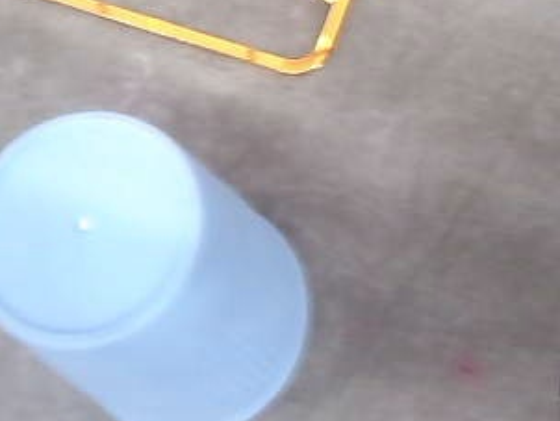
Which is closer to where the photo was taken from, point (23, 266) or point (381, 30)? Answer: point (23, 266)
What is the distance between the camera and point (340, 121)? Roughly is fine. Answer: about 12 in
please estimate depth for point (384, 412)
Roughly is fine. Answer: about 11 in
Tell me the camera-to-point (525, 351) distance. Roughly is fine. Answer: about 11 in
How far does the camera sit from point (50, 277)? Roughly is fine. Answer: about 7 in
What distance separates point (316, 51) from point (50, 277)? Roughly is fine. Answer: about 6 in
